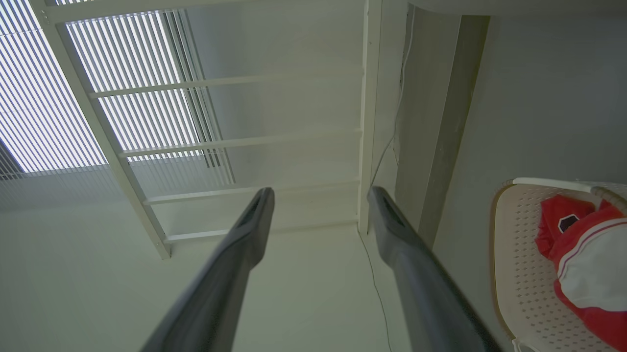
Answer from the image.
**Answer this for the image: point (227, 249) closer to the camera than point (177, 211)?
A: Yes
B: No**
A

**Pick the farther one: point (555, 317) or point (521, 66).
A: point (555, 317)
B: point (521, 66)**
B

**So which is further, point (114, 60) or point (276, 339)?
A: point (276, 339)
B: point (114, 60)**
A

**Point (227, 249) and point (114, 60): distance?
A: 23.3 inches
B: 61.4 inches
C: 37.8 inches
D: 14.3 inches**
C

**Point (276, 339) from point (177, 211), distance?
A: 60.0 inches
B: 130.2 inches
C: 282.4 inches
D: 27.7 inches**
D

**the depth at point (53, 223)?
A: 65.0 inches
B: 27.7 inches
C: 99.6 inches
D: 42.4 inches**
D

